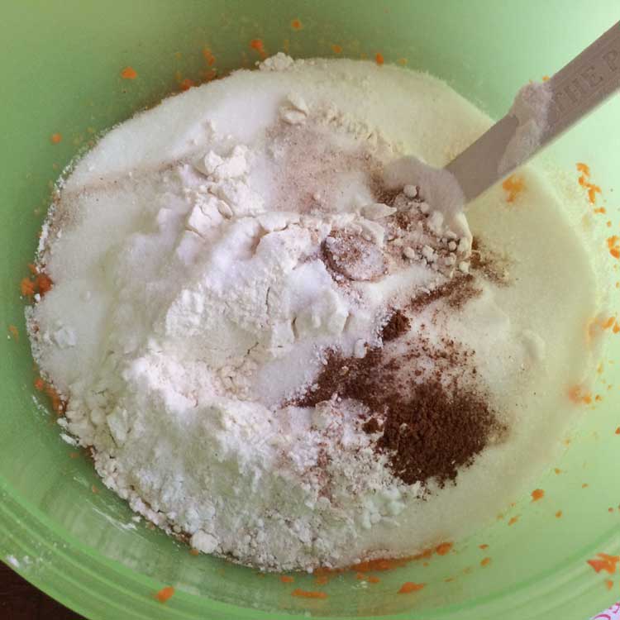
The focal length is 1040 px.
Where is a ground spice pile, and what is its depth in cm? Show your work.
Position in the image: (413, 403)
Edge pixels: (329, 352), (486, 445)
Apparent size = sqrt((486 - 329)**2 + (445 - 352)**2) = 182 px
True size ~ 5.8 cm
Distance = focal length * true size / apparent size = 1040 * 5.8 / 182 = 33.1 cm
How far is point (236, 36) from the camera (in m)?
0.383
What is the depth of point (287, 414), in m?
0.330
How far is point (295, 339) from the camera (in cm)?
33.2
